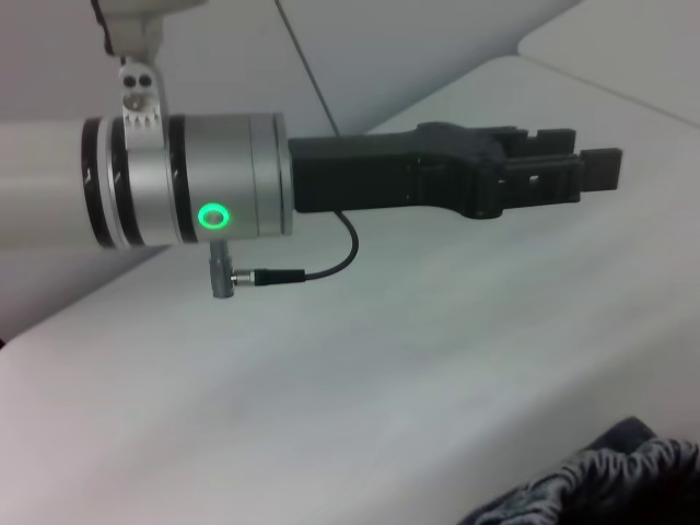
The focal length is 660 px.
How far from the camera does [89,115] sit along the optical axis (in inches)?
22.81

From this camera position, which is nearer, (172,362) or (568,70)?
(172,362)

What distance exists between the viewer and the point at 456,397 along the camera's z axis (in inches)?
15.37

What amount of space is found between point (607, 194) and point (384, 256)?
16.6 cm

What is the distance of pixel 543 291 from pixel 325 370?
151 millimetres

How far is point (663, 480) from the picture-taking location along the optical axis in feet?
1.02

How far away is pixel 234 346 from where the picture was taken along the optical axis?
497 millimetres

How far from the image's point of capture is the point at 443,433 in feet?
1.23

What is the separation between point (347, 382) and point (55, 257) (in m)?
0.34

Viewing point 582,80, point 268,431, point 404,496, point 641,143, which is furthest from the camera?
point 582,80

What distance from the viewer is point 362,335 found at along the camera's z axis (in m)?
0.46

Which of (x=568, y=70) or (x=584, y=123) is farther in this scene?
(x=568, y=70)

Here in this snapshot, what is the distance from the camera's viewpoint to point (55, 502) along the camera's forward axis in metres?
0.45

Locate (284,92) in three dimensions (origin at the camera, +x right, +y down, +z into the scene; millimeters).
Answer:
(-68, -165, 632)

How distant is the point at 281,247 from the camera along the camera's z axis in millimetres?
569

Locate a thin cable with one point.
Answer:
[321, 273]

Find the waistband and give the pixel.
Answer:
(613, 481)

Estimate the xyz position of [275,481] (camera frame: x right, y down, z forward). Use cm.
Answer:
(-4.8, 12.8, 39.4)

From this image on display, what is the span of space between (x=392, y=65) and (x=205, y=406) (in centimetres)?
38.1
